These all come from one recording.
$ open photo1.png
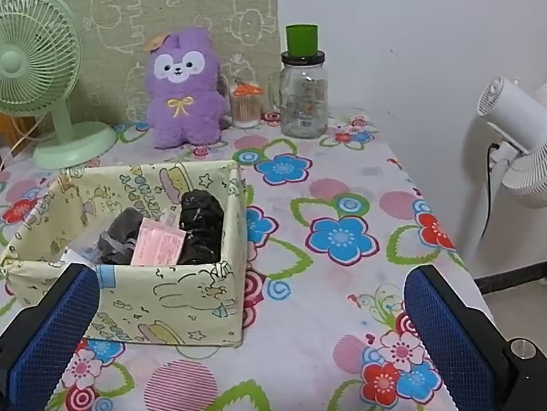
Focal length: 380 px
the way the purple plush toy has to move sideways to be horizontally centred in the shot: right.
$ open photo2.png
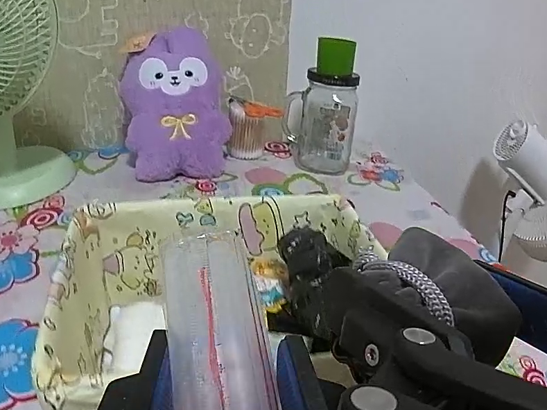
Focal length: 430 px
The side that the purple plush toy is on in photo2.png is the left.
